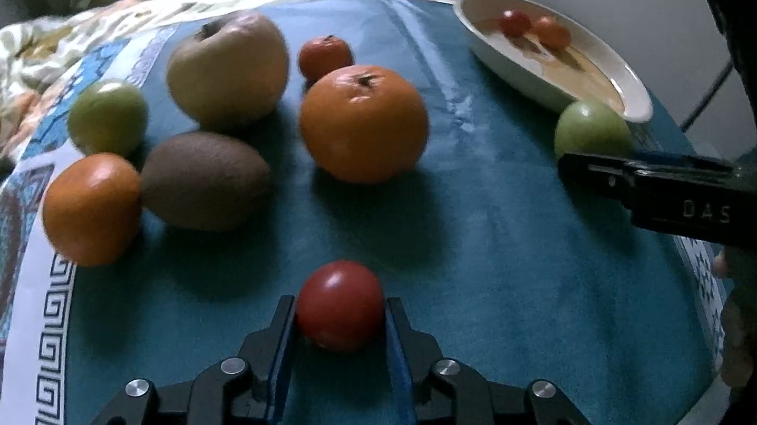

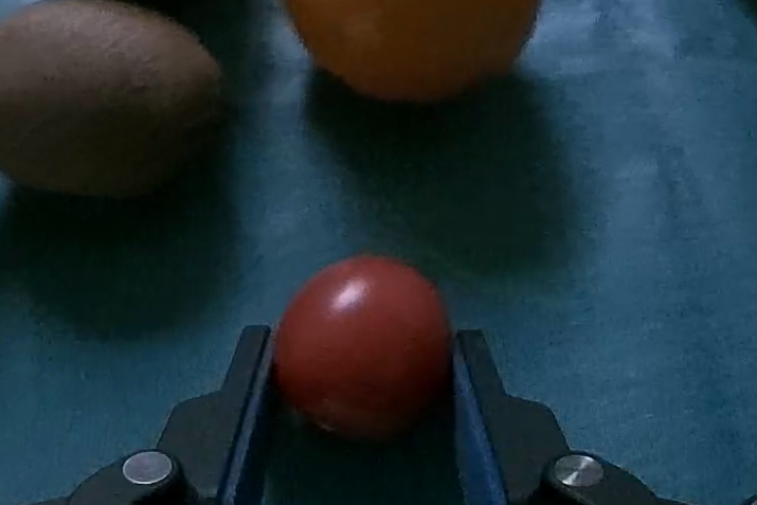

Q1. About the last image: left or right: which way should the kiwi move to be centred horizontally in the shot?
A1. right

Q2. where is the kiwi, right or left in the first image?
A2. left

